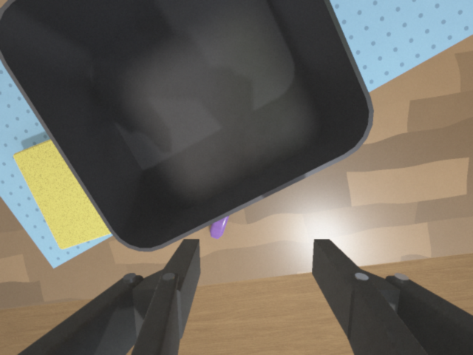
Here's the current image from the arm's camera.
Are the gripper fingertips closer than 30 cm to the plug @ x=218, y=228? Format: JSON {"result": true}
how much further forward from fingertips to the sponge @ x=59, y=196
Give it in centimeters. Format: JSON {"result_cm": 10.2}
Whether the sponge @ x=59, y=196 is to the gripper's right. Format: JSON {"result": false}
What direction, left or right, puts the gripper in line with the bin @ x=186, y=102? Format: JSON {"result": "left"}
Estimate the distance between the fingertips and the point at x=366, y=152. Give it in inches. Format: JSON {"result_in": 6.8}
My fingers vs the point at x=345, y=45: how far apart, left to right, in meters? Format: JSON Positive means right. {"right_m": 0.052}
